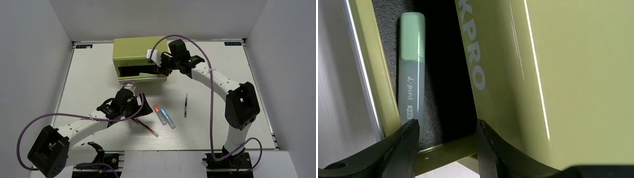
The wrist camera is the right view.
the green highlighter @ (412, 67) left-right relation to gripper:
left
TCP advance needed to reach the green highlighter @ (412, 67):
0.069 m
